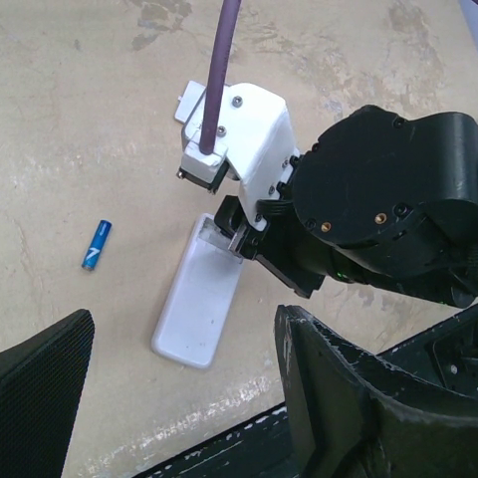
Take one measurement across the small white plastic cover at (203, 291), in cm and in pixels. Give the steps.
Actual size ~ 5.4 cm
Endpoints: (173, 281), (231, 301)
Size in pixels = sqrt((231 - 173)**2 + (301 - 281)**2) = 61 px
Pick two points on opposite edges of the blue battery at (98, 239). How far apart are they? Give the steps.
Actual size ~ 4.2 cm
Endpoints: (87, 268), (106, 221)
Size in pixels = sqrt((106 - 87)**2 + (268 - 221)**2) = 51 px
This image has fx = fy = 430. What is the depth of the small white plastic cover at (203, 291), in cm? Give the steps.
Depth = focal length * actual size / size in pixels = 430 * 5.4 / 61 = 38.1 cm
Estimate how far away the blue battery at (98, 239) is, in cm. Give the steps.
Depth = focal length * actual size / size in pixels = 430 * 4.2 / 51 = 35.4 cm
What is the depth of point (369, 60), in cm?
55.7
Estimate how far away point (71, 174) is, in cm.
36.0
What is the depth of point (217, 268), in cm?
38.0
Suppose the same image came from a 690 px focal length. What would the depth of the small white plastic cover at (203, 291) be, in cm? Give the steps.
Depth = focal length * actual size / size in pixels = 690 * 5.4 / 61 = 61.1 cm
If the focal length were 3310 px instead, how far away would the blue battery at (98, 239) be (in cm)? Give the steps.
Depth = focal length * actual size / size in pixels = 3310 * 4.2 / 51 = 272.6 cm
